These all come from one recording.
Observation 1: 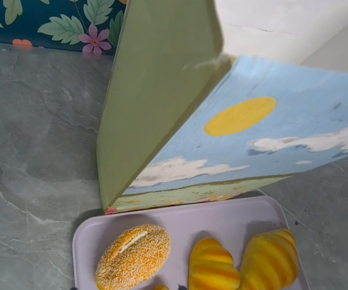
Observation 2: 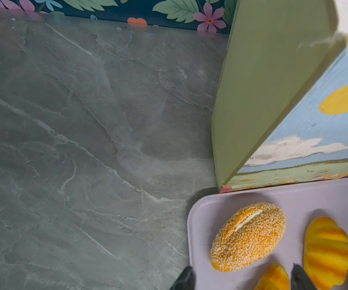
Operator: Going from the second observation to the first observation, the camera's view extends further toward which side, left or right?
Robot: right
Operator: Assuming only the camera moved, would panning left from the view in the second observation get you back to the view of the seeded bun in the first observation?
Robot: no
